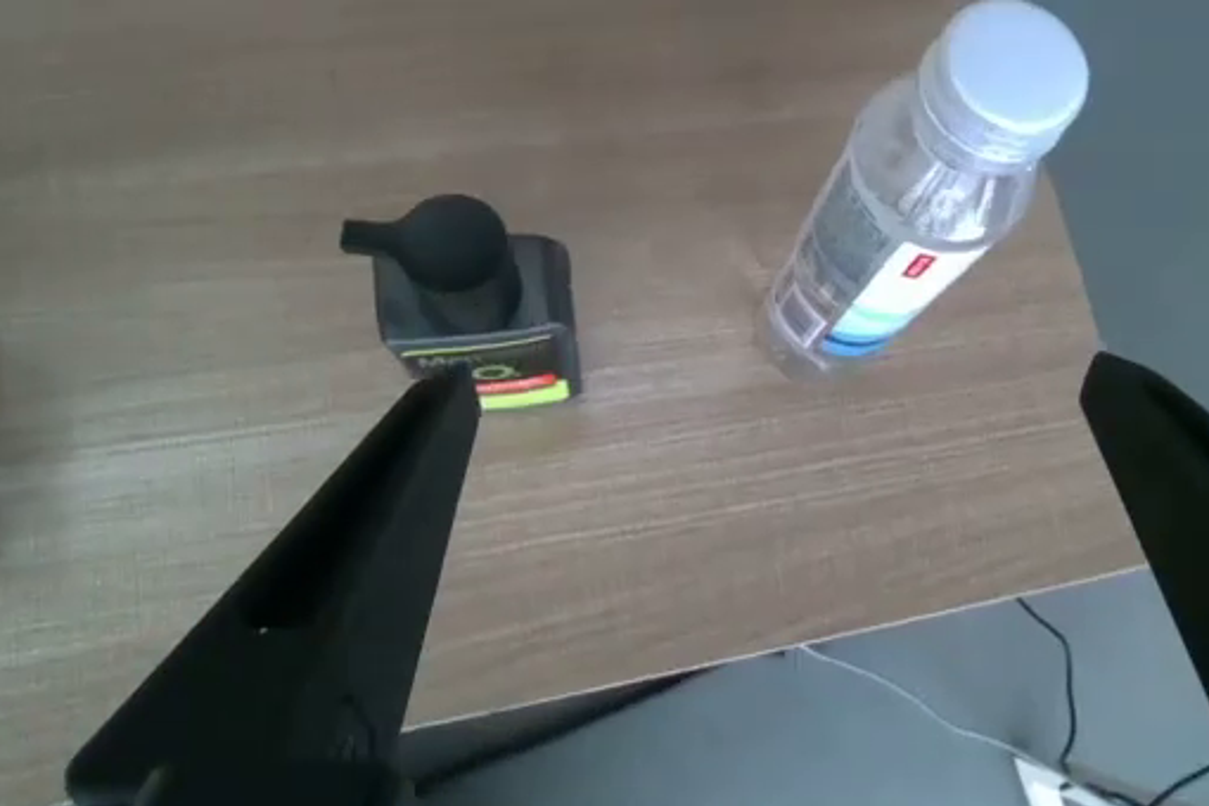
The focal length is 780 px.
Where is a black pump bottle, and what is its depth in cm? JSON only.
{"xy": [475, 302], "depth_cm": 22.8}
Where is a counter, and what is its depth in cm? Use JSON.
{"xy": [197, 546], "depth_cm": 32.2}
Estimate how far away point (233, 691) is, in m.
0.069
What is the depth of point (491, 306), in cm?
23.6
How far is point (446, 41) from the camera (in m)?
0.382
